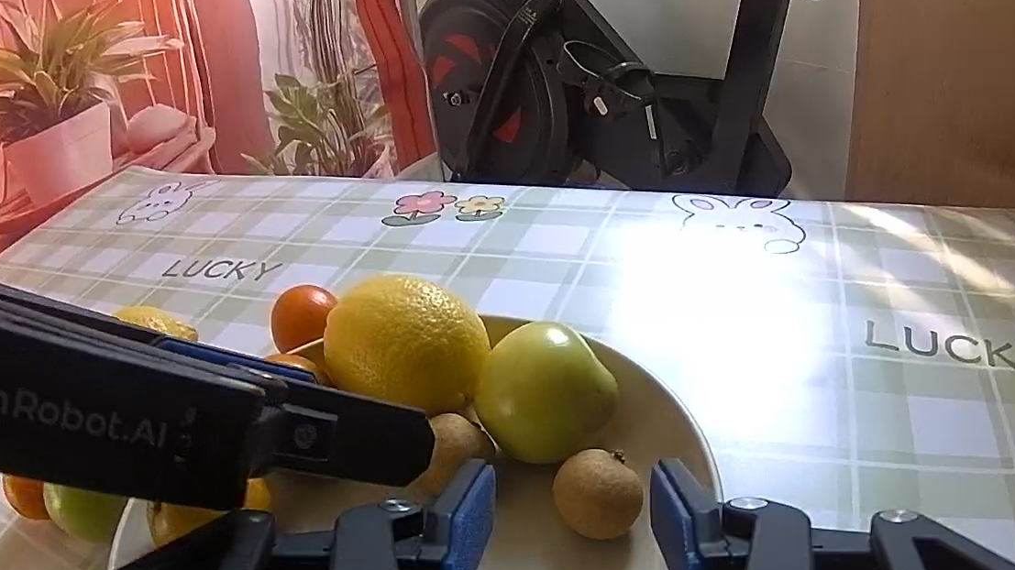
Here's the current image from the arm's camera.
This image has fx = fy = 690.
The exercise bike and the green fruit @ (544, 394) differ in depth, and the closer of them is the green fruit.
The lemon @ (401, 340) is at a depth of 0.215 metres.
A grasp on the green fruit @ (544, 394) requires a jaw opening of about 0.041 metres.
